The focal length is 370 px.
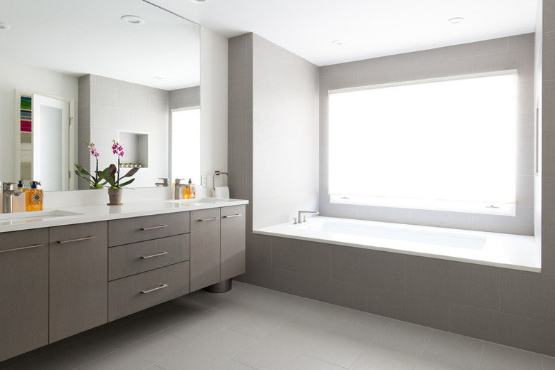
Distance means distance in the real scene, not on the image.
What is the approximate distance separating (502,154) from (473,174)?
311 mm

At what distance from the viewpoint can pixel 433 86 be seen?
380 cm

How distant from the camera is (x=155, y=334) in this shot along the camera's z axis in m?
2.43

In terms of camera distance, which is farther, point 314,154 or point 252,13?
point 314,154

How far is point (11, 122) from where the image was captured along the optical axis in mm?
2129

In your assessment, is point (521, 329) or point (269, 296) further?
point (269, 296)

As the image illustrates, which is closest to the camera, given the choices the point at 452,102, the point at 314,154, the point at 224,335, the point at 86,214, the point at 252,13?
the point at 86,214

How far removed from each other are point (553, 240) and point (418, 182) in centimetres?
182

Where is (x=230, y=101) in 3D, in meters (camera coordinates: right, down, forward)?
(-0.45, -0.80, 3.56)

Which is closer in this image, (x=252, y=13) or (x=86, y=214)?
(x=86, y=214)

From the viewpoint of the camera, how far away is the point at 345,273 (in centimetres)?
296

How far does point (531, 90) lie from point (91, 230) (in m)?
3.71

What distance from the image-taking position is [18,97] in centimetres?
216

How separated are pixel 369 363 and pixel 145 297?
4.60ft

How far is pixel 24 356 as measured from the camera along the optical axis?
2.11m

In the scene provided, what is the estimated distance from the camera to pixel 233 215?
3047 mm

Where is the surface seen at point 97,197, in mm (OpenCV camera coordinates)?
(-1263, 88, 2602)

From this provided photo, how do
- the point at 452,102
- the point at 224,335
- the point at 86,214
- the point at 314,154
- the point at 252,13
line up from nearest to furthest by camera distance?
the point at 86,214
the point at 224,335
the point at 252,13
the point at 452,102
the point at 314,154

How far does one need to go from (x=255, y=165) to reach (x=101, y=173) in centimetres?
136

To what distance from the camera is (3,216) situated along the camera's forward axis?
1.98 meters

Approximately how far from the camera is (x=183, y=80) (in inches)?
123

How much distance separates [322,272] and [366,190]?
1.50 meters

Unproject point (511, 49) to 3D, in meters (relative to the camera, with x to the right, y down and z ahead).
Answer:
(2.16, -1.25, 3.40)
